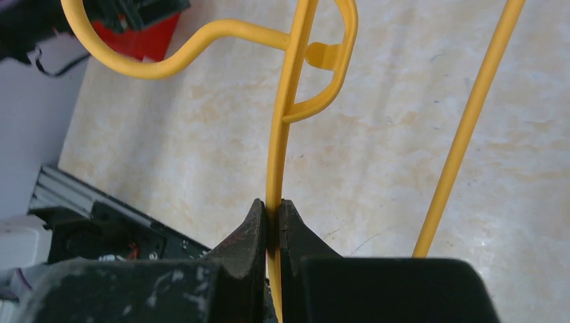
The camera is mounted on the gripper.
I need to know which is nearer the camera, the surface at (464, 75) or the surface at (40, 105). The nearer one is the surface at (464, 75).
Looking at this photo, what's the depth of the surface at (364, 81), in centimeters? About 40.4 centimetres from the camera.
need distance the surface at (266, 230) to the surface at (38, 25)
Give it in centimeters. Looks like 38.3 centimetres.
Figure out the depth difference between the surface at (457, 229) and the closer surface at (266, 230)
Give it in centimeters. 24.6 centimetres, approximately.
Depth estimate for the surface at (38, 25), please. Give it in centimeters. It's 31.5 centimetres away.
Can you tell how far the surface at (8, 220) is from the camera, in centimeters? The surface at (8, 220) sits about 38.2 centimetres away.
What's the as-the-crow-flies distance from the surface at (8, 220) to the surface at (464, 75), in centimeters? ~62.0 centimetres
Based on this photo, what's the distance between the surface at (364, 81) and the surface at (457, 229), in centimeters? 22.3 centimetres
